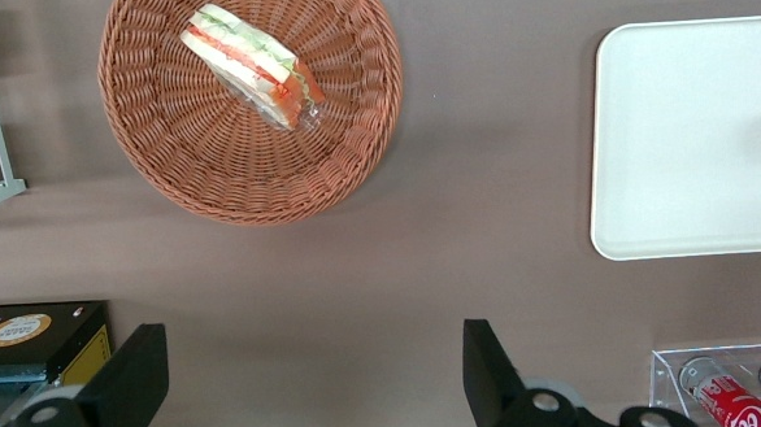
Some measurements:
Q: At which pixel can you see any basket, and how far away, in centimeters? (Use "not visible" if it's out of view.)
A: (164, 131), 53.8cm
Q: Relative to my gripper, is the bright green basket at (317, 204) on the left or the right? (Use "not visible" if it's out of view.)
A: not visible
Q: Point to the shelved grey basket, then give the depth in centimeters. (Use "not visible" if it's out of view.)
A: not visible
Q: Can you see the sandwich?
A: yes
